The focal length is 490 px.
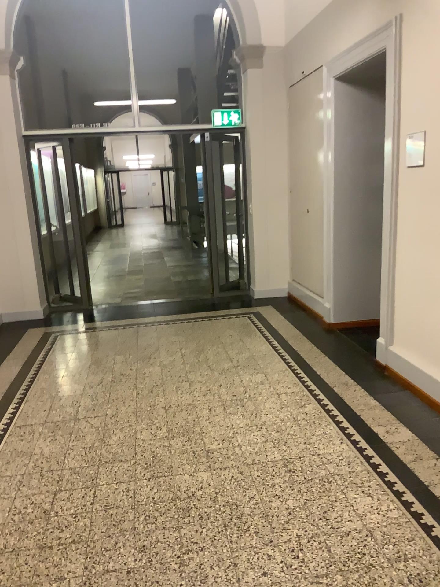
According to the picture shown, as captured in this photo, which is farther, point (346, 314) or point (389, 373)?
point (346, 314)

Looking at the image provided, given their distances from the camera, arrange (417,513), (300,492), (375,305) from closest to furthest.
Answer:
(417,513), (300,492), (375,305)

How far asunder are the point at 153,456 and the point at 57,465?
0.53 meters

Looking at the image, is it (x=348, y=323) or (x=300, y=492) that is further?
(x=348, y=323)

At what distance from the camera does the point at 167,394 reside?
11.6ft

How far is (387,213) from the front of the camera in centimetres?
344

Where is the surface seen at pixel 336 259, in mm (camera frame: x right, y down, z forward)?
(1144, -271, 4730)

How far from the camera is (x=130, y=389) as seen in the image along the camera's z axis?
144 inches

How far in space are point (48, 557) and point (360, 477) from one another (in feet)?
4.91

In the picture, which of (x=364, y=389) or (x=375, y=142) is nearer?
(x=364, y=389)

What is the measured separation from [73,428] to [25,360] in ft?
4.97

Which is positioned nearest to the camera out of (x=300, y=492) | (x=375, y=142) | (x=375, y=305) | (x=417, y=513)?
(x=417, y=513)

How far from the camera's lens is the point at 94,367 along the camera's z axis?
4141 millimetres

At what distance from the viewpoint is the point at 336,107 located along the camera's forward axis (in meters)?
4.41

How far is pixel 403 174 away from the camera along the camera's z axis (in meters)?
3.26

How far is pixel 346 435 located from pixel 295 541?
92 cm

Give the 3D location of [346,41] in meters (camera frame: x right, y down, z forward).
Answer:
(1.05, -2.03, 4.03)

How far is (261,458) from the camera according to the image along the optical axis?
267 centimetres

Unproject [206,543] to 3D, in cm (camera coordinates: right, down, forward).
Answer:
(-5, 109, 207)

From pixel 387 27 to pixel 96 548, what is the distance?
3608mm

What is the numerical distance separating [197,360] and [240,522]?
2092 mm

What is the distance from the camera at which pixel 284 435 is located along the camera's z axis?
2900 millimetres

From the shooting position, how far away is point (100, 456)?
2766mm
